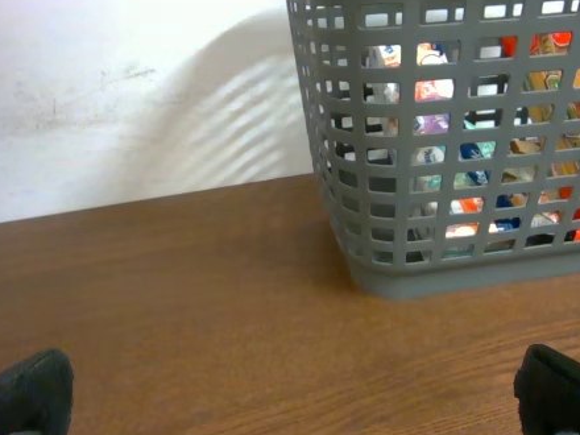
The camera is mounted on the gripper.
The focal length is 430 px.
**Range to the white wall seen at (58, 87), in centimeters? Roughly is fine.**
53

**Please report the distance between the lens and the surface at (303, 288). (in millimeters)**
406

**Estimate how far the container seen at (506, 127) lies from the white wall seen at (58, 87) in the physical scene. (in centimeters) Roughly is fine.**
50

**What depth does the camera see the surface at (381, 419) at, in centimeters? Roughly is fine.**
28

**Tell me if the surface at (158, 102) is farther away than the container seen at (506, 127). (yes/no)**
yes

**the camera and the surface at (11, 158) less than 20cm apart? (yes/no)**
no

